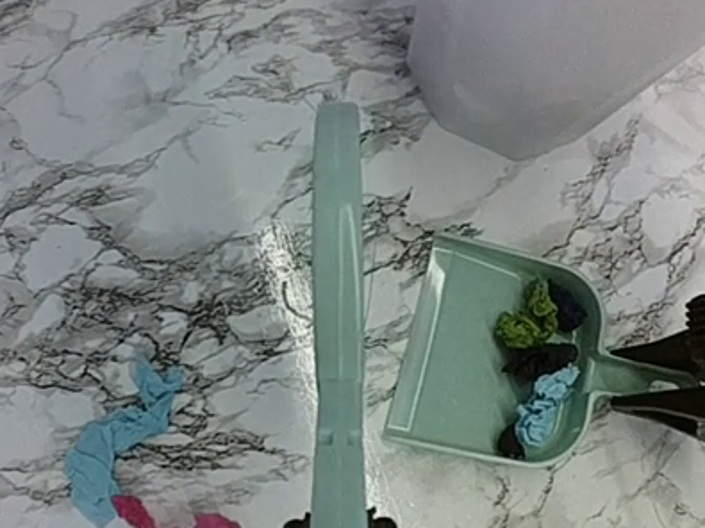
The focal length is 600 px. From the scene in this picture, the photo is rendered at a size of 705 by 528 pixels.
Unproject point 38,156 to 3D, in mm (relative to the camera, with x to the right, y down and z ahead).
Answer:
(-226, -76, 388)

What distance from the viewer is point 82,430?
0.34m

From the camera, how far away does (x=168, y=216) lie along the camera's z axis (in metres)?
0.39

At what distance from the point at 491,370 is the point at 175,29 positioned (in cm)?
34.6

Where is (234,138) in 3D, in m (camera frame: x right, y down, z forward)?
(-0.083, -0.088, 0.413)

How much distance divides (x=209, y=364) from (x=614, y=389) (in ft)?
0.87

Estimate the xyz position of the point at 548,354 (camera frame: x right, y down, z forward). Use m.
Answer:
(0.129, 0.060, 0.381)

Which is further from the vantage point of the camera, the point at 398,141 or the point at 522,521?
the point at 398,141

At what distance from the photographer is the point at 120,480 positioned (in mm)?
341

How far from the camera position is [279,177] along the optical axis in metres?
0.41

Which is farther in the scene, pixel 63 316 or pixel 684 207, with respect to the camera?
pixel 684 207

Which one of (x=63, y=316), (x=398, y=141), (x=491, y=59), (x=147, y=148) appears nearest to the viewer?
(x=491, y=59)

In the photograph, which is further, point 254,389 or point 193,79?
point 193,79

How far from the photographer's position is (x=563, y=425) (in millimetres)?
375

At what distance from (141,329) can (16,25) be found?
0.28 m

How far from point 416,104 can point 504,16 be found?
0.15m

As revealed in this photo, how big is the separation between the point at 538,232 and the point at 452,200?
69 mm

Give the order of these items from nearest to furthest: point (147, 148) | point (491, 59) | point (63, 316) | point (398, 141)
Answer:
1. point (491, 59)
2. point (63, 316)
3. point (147, 148)
4. point (398, 141)

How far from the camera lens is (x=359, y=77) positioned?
0.44 m

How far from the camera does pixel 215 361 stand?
1.214ft

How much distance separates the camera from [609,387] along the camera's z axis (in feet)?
1.22

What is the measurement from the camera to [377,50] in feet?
1.48

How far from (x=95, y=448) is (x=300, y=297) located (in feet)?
0.54
